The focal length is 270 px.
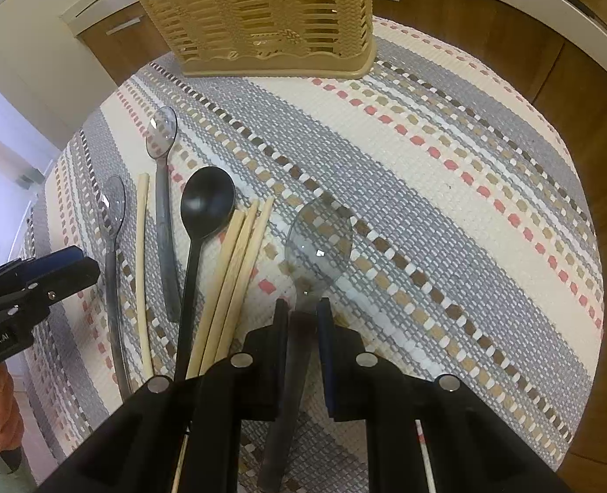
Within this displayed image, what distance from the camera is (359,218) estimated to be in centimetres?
14.2

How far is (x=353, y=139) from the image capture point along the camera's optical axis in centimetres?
15.8

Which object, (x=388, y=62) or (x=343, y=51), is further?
(x=388, y=62)

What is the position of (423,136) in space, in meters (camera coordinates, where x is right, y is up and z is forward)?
(0.077, 0.070, 0.151)

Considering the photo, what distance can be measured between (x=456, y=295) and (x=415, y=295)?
23 mm

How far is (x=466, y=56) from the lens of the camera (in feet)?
0.57

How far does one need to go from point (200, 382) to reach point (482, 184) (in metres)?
0.17

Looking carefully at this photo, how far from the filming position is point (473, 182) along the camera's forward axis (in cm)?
13.7

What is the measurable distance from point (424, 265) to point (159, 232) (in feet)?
0.53

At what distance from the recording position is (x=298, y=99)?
0.18 meters

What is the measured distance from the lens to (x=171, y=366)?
0.436ft

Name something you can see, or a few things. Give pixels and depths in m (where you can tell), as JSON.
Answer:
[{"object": "black spoon", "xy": [206, 205], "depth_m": 0.140}, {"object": "striped mat", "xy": [458, 143], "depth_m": 0.146}, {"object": "clear spoon", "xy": [320, 244]}, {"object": "tan slotted basket", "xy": [261, 16], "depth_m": 0.136}]

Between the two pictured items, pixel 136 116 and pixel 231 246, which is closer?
pixel 231 246

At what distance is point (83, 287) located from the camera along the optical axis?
128mm

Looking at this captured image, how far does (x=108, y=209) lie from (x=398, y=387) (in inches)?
9.08

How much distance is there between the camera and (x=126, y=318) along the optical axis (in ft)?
0.48

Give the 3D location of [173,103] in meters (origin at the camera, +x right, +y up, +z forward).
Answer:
(-0.122, 0.133, 0.205)
